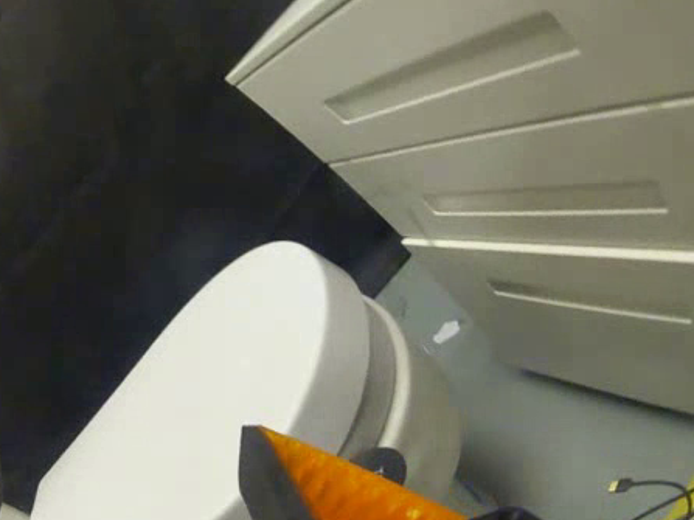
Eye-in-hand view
(1) Let me know the depth of the spot at (97, 306). Use millimeters. Tell me briefly.
Solution: Approximately 968 mm.
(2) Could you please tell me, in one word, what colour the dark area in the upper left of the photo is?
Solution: Black
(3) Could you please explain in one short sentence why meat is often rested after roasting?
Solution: Resting helps the meat hold on to its juices when it is cut.
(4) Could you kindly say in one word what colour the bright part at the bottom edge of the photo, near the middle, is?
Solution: Orange
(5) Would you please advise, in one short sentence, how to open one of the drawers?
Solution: Grip the recessed handle and pull the drawer straight out gently.
